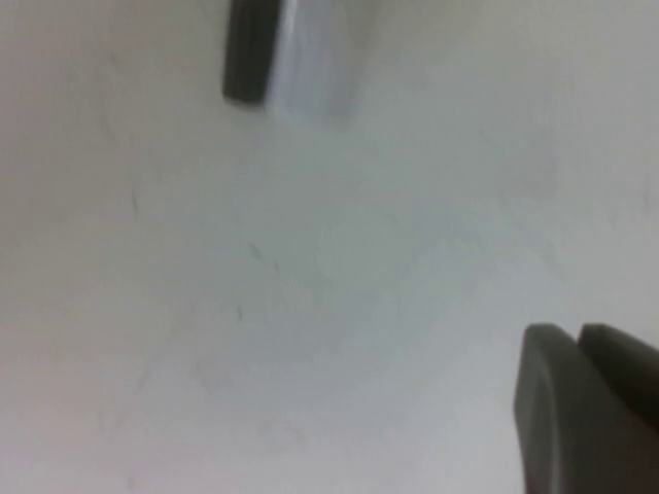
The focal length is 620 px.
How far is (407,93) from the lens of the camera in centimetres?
21.5

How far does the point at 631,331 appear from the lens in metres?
0.229

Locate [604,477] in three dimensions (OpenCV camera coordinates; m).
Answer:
(0.030, 0.024, 0.067)

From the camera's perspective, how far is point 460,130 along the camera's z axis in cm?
21.6

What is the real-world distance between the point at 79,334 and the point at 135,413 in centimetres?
4.1

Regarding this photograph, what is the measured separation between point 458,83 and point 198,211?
0.105m

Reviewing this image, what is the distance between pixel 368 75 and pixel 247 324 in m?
0.106

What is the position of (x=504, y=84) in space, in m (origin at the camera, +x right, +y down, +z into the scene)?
(0.061, -0.057, 0.210)

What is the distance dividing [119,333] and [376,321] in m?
0.105

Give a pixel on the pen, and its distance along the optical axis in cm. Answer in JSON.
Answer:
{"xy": [321, 57], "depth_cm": 21.5}

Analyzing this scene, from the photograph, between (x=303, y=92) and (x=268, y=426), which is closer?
(x=303, y=92)

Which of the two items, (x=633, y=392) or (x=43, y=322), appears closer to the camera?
(x=633, y=392)

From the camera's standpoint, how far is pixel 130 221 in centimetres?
24.2

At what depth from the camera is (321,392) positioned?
0.828ft

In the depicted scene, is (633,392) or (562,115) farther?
(562,115)

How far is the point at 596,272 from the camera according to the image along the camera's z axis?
0.224 metres

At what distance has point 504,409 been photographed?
24.4cm

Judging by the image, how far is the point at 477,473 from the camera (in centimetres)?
25.4
